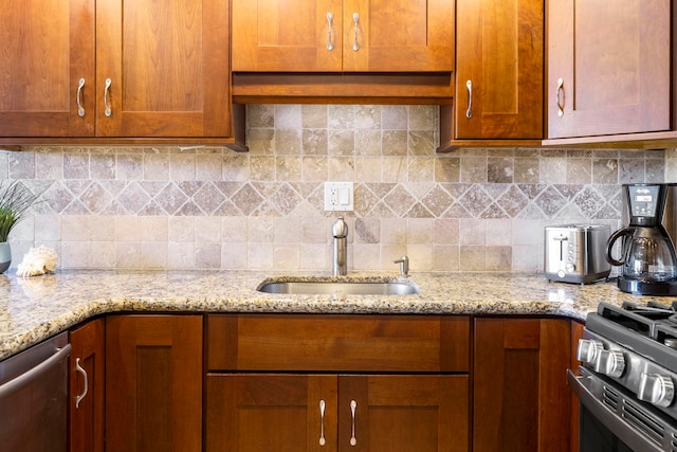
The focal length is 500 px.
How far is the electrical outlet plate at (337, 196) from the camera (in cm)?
210.5
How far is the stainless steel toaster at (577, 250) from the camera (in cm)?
178.0
